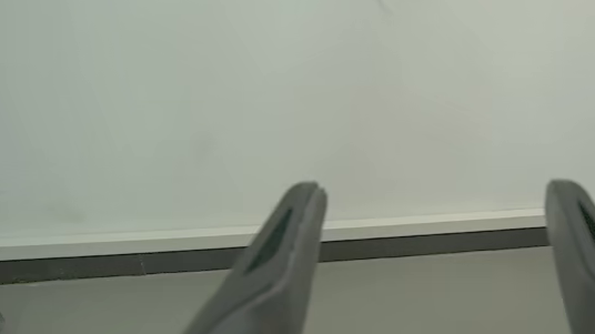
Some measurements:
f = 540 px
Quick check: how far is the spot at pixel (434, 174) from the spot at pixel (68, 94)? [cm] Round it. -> They're about 43cm apart.
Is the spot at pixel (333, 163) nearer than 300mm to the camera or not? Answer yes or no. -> no
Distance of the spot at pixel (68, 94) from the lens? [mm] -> Roughly 648mm from the viewpoint.
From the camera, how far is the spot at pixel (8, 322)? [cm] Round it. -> I'd estimate 75cm.
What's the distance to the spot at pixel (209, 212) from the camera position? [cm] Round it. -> About 74cm from the camera.
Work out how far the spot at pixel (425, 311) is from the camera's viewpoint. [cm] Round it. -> It's about 69cm away.
